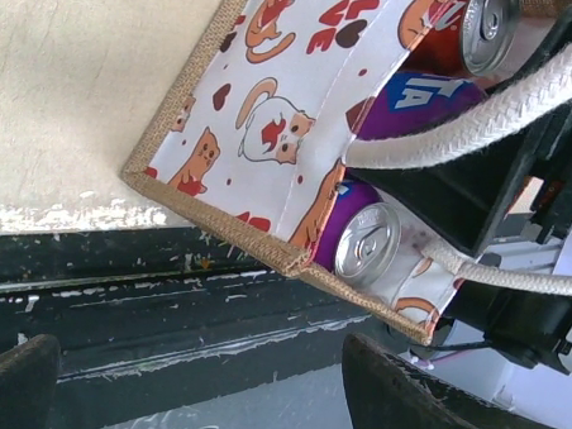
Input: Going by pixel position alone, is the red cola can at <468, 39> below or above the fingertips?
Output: above
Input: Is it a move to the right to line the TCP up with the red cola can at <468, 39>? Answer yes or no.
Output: yes
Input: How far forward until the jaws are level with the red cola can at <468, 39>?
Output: 17.8 cm
